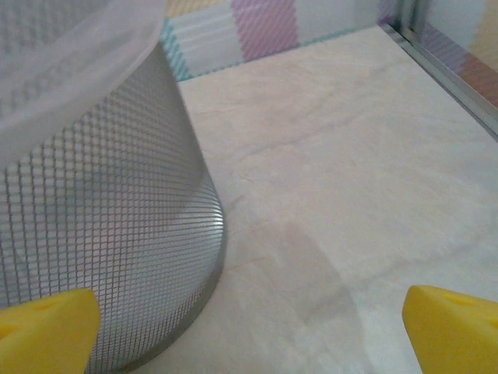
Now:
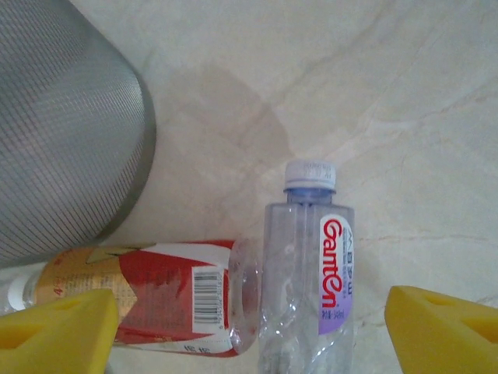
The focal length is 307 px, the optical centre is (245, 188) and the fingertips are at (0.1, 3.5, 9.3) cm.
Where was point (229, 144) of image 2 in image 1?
[294, 316]
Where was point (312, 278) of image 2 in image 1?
out of view
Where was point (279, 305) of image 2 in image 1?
out of view
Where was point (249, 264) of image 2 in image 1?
out of view
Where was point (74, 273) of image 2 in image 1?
out of view
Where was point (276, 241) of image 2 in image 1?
out of view
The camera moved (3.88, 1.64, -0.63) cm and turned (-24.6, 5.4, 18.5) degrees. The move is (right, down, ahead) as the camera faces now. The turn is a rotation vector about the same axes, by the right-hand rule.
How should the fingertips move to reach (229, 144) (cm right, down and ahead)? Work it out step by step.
Same point in image 1: (294, 316)
Lens distortion: small
With the camera's turn undone = (294, 316) rotated by (24.6, -5.4, -18.5) degrees = (277, 163)
Disparity in x = 277 - 229 = 48 px
Pixels from centre = 277 - 245 = 32 px
Depth = (focal length * move right - pixels from centre * move ahead) / disparity = (307 * 3.88 - 32 * (-0.63)) / 48 = (1191.16 - (-20.16)) / 48 = 1211.32 / 48 = 25.2 cm
Right of the camera = (x - centre x) * depth / focal length = (229 - 245) * 25.2 / 307 = -1.3 cm
Down from the camera = (y - centre y) * depth / focal length = (144 - 188) * 25.2 / 307 = -3.6 cm
Offset = (right, down, depth) - fingertips = (-1.3, -3.6, 25.2) - (0.1, 3.5, 9.3) = (-1.4, -7.1, 15.9) cm
Between the fingers? no
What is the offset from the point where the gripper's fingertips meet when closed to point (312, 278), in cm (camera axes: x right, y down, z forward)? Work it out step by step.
Same point in image 1: out of view, so can't triangulate
Depth by eye ≈ 16.5 cm
Right of the camera = (x - centre x) * depth / focal length = (312 - 245) * 16.5 / 307 = 3.6 cm
Down from the camera = (y - centre y) * depth / focal length = (278 - 188) * 16.5 / 307 = 4.8 cm
Offset = (right, down, depth) - fingertips = (3.6, 4.8, 16.5) - (0.1, 3.5, 9.3) = (3.5, 1.3, 7.2) cm
Between the fingers? no
